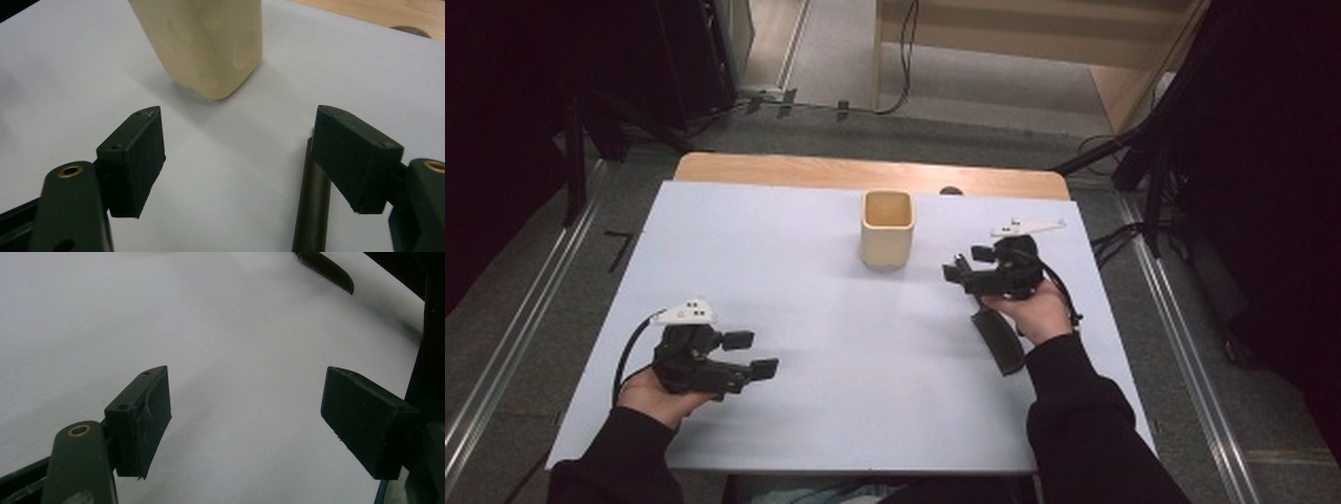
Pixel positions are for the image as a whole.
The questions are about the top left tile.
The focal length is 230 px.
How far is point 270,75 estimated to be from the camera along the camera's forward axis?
23.1 cm

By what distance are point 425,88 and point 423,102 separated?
1.6cm

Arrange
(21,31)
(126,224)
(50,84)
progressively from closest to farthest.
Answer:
1. (126,224)
2. (50,84)
3. (21,31)

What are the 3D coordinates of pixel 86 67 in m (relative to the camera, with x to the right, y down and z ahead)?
(-0.174, -0.075, 0.292)

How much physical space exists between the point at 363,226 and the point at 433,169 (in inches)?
4.05

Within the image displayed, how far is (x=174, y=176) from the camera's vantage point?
190mm

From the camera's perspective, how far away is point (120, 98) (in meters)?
0.25

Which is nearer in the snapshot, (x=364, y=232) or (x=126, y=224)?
(x=364, y=232)

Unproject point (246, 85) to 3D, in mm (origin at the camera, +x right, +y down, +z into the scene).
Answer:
(24, -40, 229)

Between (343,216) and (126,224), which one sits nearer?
(343,216)

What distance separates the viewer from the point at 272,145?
190 millimetres

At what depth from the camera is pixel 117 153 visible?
69 mm

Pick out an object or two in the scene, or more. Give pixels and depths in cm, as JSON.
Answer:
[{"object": "cup", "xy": [207, 44], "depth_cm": 16.2}, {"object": "dark slender handle", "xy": [312, 210], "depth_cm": 14.5}]

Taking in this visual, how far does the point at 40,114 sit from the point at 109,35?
14.2 centimetres

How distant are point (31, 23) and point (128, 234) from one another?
0.42 meters

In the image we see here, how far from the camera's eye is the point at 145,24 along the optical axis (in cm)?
17.8

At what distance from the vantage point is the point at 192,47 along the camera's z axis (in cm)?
16.3

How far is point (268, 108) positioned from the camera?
0.21m
